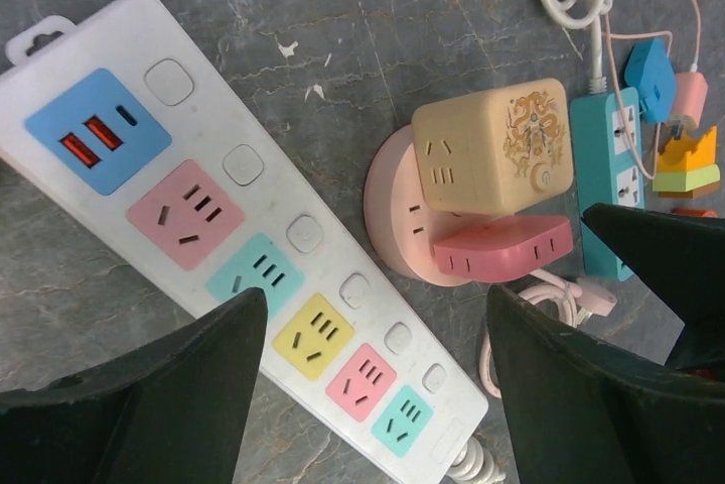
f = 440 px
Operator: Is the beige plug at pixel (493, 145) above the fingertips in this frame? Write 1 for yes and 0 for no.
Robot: 1
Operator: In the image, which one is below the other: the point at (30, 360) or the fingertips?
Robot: the point at (30, 360)
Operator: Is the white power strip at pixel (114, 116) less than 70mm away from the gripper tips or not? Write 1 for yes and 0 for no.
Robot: 0
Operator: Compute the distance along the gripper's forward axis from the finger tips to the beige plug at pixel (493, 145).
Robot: 7.1cm
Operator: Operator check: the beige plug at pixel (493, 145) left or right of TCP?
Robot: right
